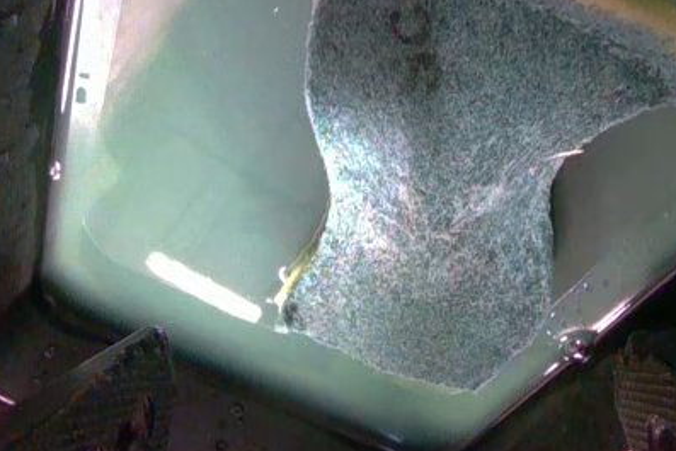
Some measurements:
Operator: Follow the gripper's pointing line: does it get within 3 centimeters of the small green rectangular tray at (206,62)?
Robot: nope
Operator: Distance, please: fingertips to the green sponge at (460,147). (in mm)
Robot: 42 millimeters
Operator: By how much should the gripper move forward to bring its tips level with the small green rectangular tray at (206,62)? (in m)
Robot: 0.066 meters
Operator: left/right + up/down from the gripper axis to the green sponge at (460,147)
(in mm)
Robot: 14 millimeters right / 28 millimeters up
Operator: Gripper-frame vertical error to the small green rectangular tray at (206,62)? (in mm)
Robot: 34 millimeters up
